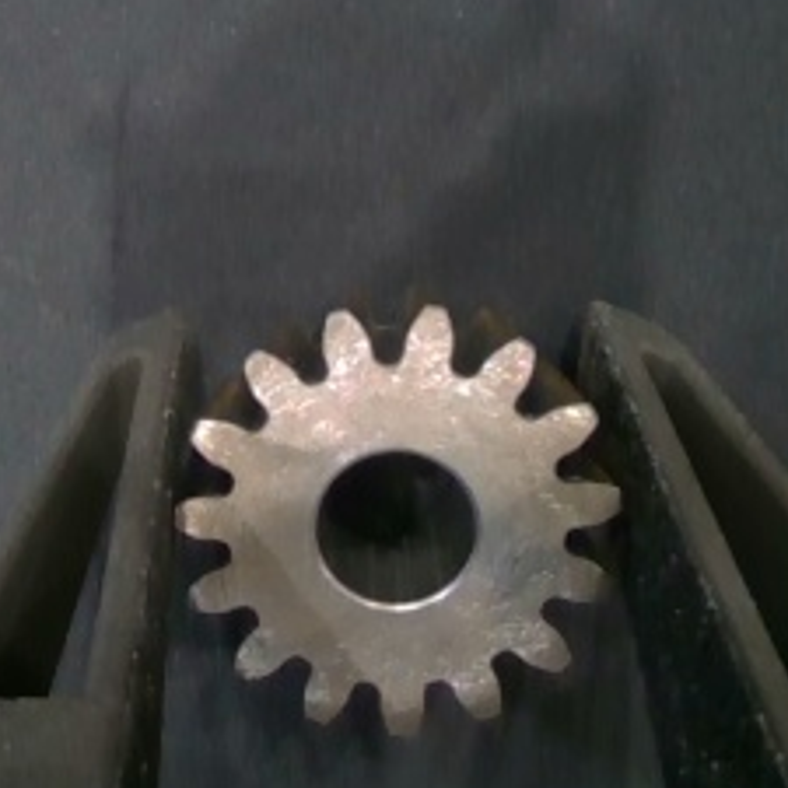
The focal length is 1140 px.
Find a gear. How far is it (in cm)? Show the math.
Position in the image: (411, 422)
Opposite edges: (369, 683), (433, 310)
Size in pixels = √((433 - 369)² + (683 - 310)²) = 378 px
Actual size ≈ 3.7 cm
Distance = focal length · actual size / size in pixels = 1140 · 3.7 / 378 = 11.2 cm
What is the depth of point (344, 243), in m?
0.13
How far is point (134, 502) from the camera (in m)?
0.09
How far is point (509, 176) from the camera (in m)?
0.12
